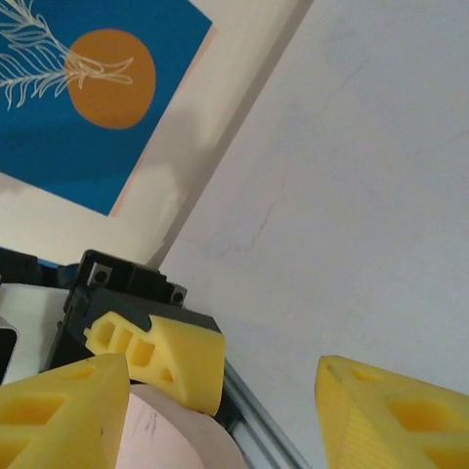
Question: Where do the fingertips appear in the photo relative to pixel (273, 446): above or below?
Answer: The fingertips appear above pixel (273, 446) in the photo.

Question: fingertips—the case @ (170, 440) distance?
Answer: The case @ (170, 440) is 4cm away.

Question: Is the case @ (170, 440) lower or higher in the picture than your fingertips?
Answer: In the picture, the case @ (170, 440) appears lower than the fingertips.

